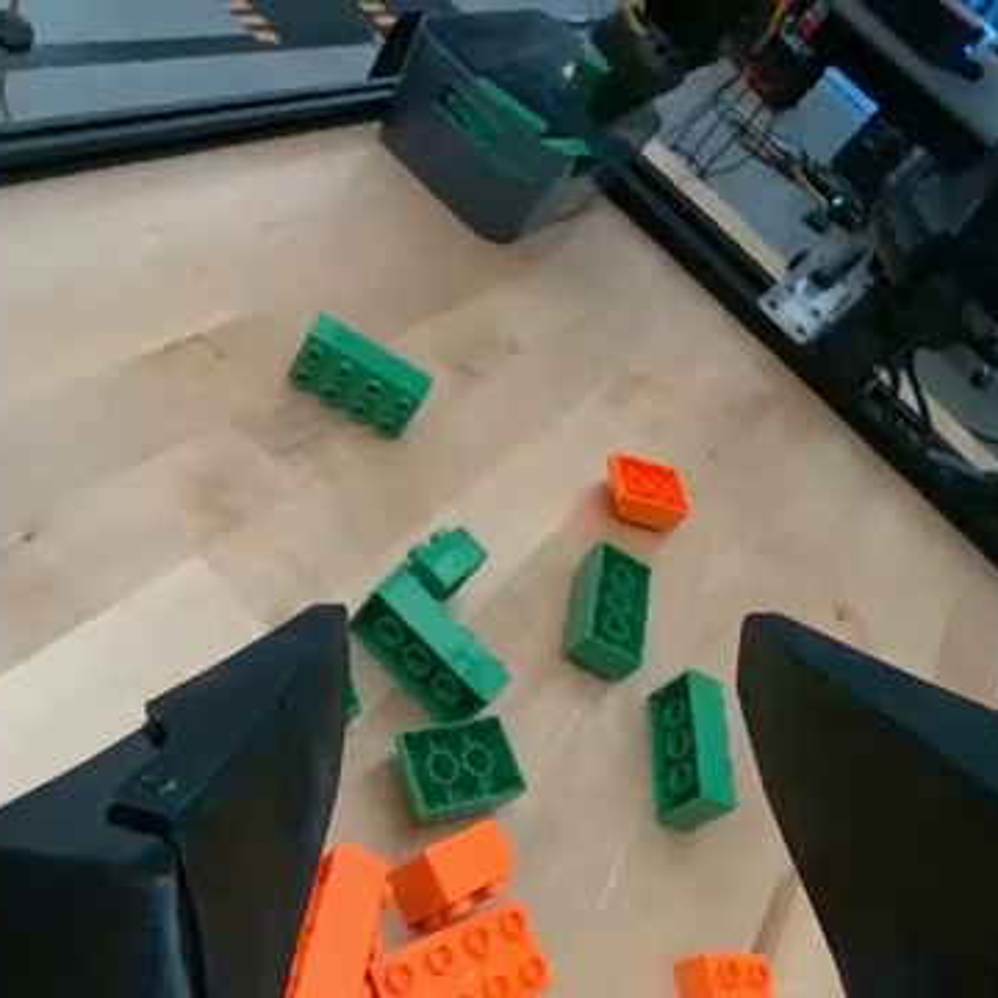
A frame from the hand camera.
(1) The green brick @ (688, 711) left of the gripper? Return JSON.
Solution: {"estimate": false}
(2) how far ahead of the gripper tips is the orange brick @ (647, 483) along its axis
Measure in centimeters. No need to be exact. Return JSON.
Solution: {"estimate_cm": 39}
(3) In the wrist-mounted camera's picture, how far above or below the tool's aim does the green brick @ (688, 711) appear, in centimeters? No need to be exact. Return JSON. Count down as positive.
Solution: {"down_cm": 17}
(4) how far till the fingertips are even with the green brick @ (688, 711)
Measure in centimeters. No need to be exact. Return JSON.
Solution: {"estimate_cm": 26}
(5) Give the lateral move that would center the gripper on the orange brick @ (647, 483). Measure in centimeters. No need to be exact. Return JSON. Count right as positive.
Solution: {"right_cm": 9}
